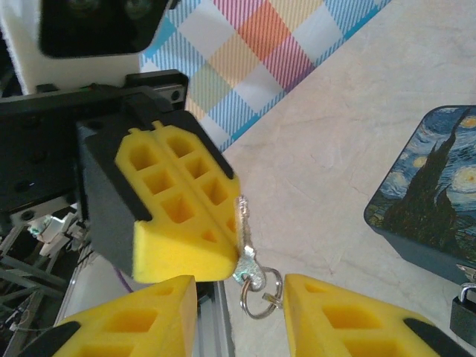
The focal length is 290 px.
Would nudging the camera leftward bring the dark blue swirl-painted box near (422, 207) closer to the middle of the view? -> no
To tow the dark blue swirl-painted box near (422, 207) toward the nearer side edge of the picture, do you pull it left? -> no
